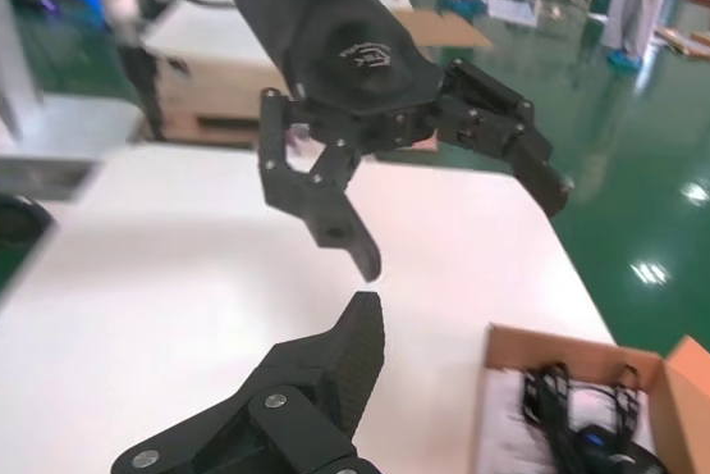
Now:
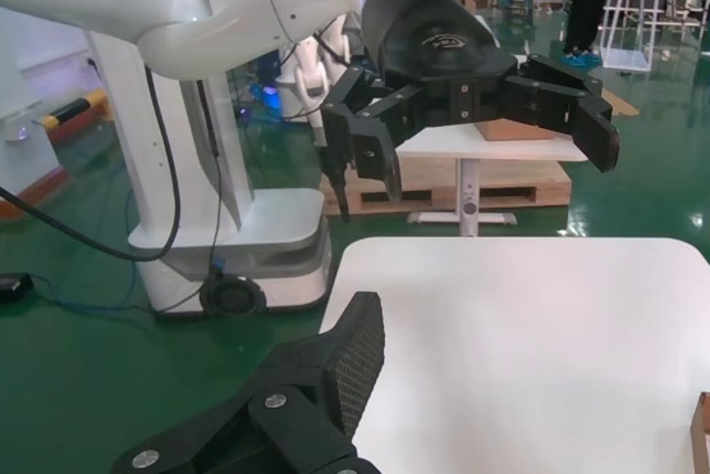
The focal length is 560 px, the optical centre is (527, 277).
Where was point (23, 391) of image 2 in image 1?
out of view
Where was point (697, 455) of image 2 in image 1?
[476, 390]
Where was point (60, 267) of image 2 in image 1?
out of view
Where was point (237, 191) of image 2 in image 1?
[13, 92]
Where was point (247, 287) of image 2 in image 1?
[32, 212]
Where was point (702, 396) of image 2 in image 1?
[492, 328]
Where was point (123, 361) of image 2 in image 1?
out of view
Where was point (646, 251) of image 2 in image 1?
[472, 183]
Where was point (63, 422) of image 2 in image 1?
out of view
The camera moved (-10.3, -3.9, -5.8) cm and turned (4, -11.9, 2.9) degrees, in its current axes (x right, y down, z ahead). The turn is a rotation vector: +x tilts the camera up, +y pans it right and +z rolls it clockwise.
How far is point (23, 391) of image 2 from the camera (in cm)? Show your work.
Same point in image 1: out of view, so can't triangulate
Depth by eye: about 169.4 cm
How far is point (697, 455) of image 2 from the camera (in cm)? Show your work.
Same point in image 1: (476, 390)
Lens distortion: small
Corrected for the turn = (476, 390) rotated by (-4, 11.9, -2.9) degrees = (600, 431)
Shift in x = 600 - 697 = -97 px
Pixels from centre = 600 - 527 = 73 px
Depth = (focal length * move right - pixels from centre * move ahead) / shift = (560 * (-10.3) - 73 * (-5.8)) / (-97) = (-5768 - (-423.4)) / (-97) = -5344.6 / (-97) = 55.1 cm
